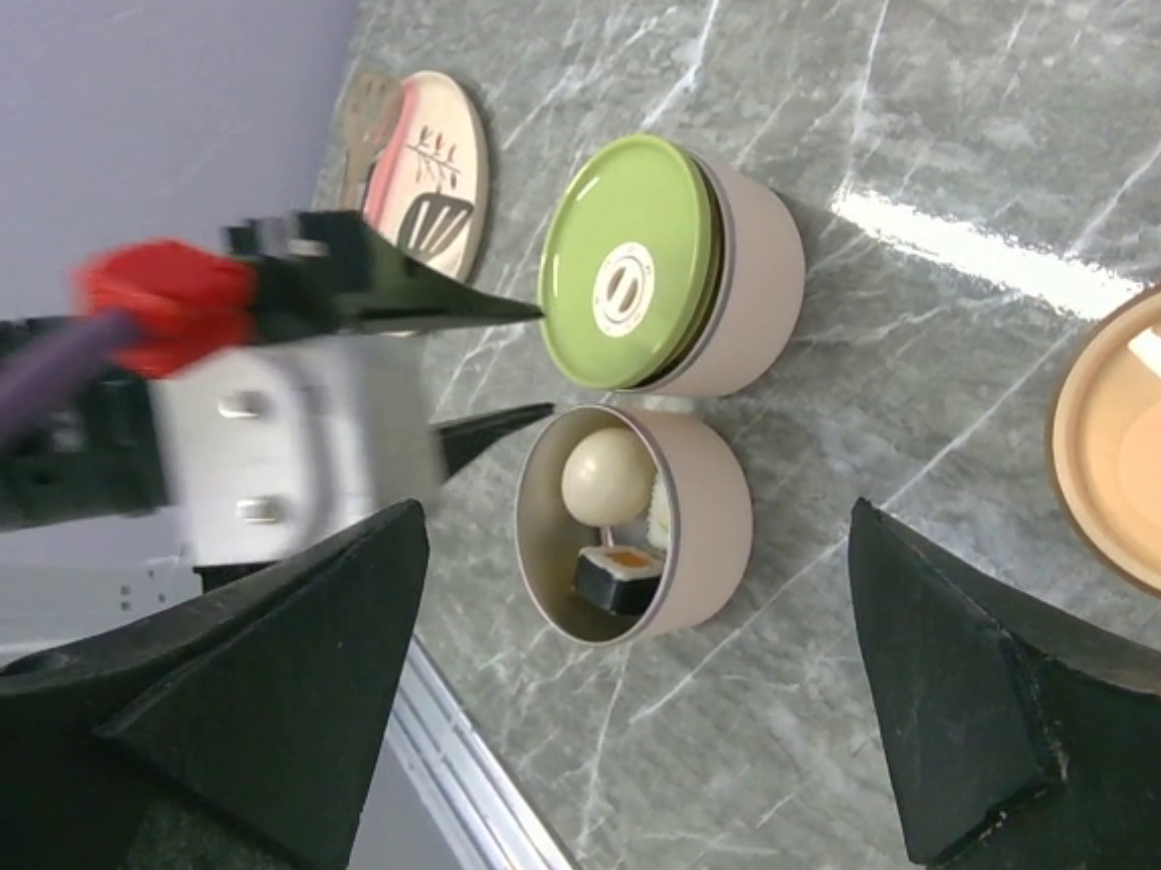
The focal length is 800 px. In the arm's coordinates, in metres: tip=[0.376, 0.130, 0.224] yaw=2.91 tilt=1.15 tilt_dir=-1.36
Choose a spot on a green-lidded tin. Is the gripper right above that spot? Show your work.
Green-lidded tin: pixel (630, 267)
Going straight down, the gripper lands at: (1040, 510)
Error right in the image: about -0.149 m
Error up in the image: about 0.109 m
Image right, in the arm's axes = (cos(yaw), sin(yaw)) = (cos(2.91), sin(2.91)) = (-0.973, 0.230)
Image up, in the arm's axes = (-sin(yaw), cos(yaw)) = (-0.230, -0.973)
Move = error right * image right + error up * image up = -0.149 * (-0.973, 0.230) + 0.109 * (-0.230, -0.973) = (0.120, -0.140) m
New position = tip + move = (0.376, 0.130) + (0.120, -0.140) = (0.496, -0.010) m
Length of the move = sqrt(0.120^2 + (-0.140)^2) = 0.184 m
Lined up (within 0.02 m)? 0.184 >= 0.02, so no
